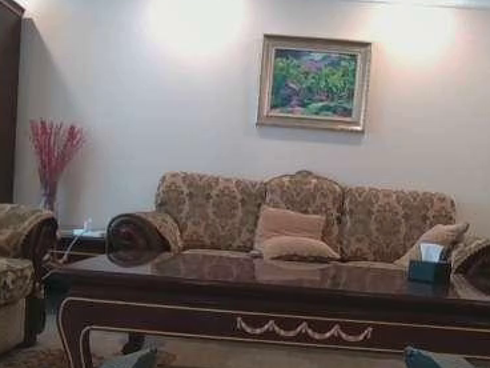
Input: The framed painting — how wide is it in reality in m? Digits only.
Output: 0.79
